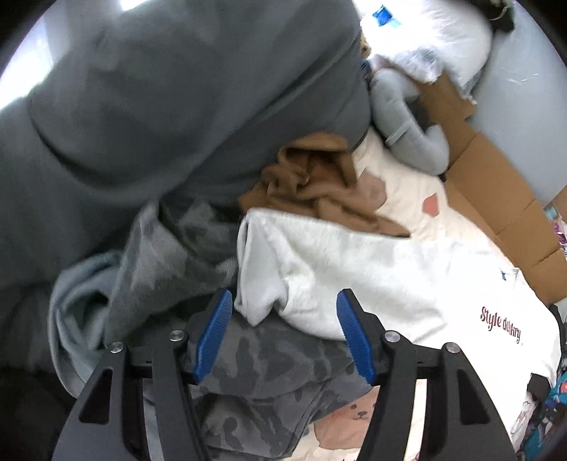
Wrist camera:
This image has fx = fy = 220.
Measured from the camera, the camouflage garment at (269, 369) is 6.3 inches away.
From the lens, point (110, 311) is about 4.3 inches away.
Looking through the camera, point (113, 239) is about 7.3 inches away.
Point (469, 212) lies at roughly 20.7 inches from the camera.
